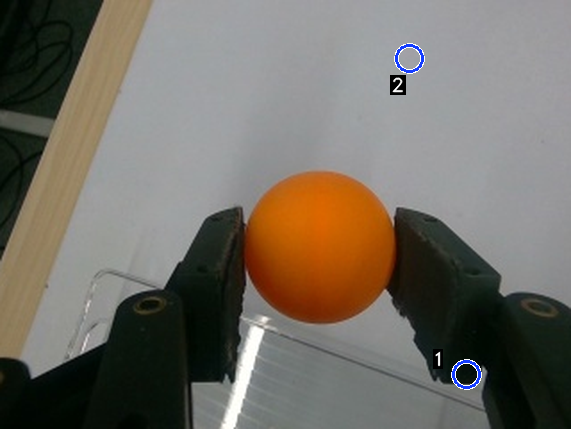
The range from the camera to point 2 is 30.7 cm.
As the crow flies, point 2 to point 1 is 28.9 cm.
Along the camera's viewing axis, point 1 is 7.2 cm out.
